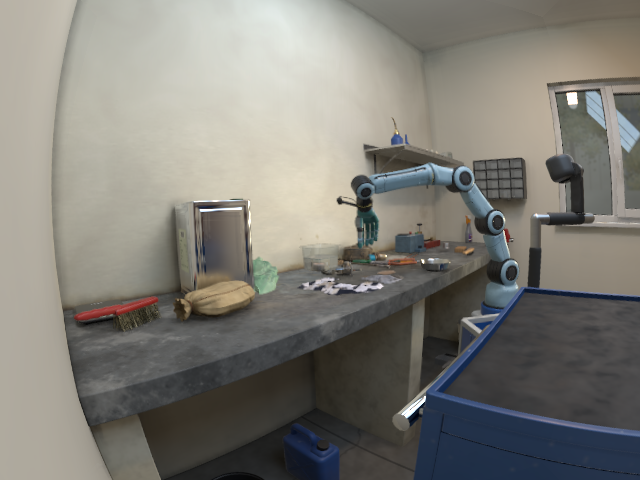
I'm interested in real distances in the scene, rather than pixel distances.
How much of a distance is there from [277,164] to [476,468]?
1.458 meters

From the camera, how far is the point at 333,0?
1.762 meters

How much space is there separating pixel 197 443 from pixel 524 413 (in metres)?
1.474

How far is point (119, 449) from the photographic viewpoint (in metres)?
0.493

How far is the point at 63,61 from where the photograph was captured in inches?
31.32

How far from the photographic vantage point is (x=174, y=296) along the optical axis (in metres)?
1.119

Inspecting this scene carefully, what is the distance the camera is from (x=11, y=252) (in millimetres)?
84

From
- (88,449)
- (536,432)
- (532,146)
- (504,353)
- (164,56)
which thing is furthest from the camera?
(532,146)

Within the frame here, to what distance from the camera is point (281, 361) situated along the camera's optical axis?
72.7 centimetres

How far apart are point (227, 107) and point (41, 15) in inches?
52.30

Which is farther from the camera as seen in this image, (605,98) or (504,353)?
(605,98)

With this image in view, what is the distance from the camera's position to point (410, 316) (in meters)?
1.295

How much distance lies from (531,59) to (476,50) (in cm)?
49.6

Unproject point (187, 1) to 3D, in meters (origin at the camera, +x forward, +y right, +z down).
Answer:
(1.105, -0.583, -1.049)

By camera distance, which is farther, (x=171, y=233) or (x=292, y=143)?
(x=292, y=143)

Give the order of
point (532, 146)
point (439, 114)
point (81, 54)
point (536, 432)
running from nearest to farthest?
1. point (536, 432)
2. point (81, 54)
3. point (532, 146)
4. point (439, 114)

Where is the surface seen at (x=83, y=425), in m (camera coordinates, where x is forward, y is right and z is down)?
(0.290, -0.293, 0.230)

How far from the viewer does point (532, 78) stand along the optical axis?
1.988 meters

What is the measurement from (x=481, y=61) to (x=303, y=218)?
2088 mm

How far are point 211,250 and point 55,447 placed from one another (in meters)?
1.009

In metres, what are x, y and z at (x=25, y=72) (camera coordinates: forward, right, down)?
(0.091, -0.131, -0.074)

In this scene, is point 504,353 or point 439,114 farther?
point 439,114

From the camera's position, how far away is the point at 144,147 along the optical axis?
107.0cm
